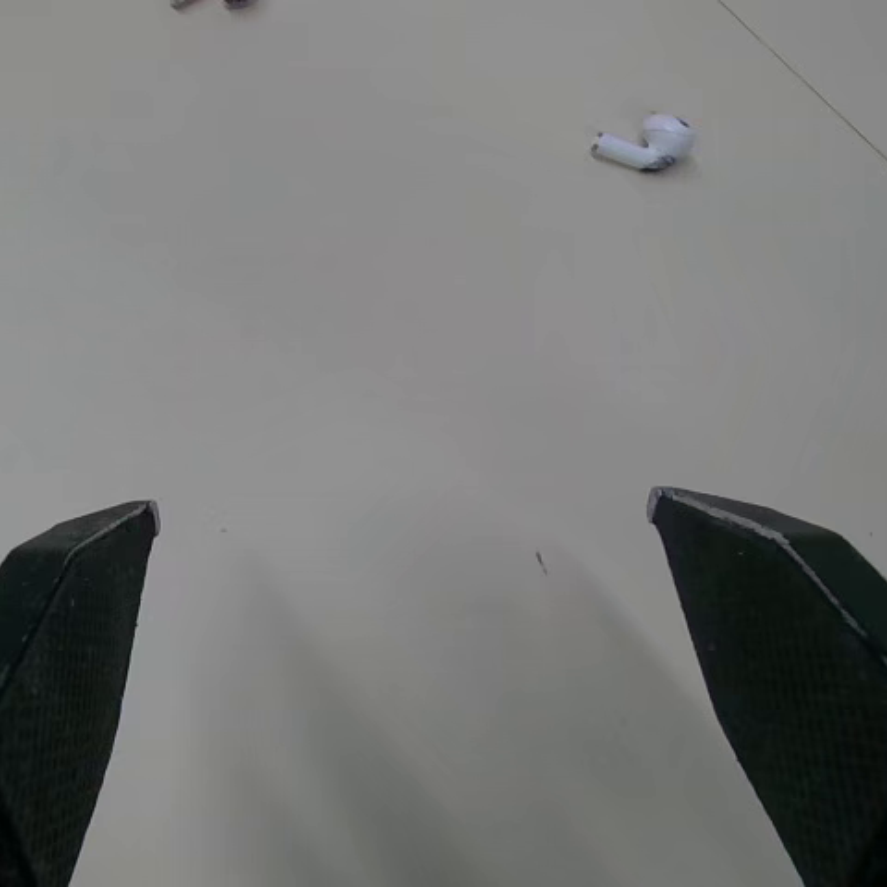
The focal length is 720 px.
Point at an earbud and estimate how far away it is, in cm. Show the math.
Location: (669, 137)
Edges: (608, 159), (692, 130)
Span in pixels = √((692 − 608)² + (159 − 130)²) = 89 px
Actual span ≈ 2.6 cm
Distance from the camera = focal length × actual span ÷ span in pixels = 720 × 2.6 ÷ 89 = 21.0 cm
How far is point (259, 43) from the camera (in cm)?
23.1
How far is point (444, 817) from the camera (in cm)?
13.4
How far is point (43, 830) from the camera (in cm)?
6.4
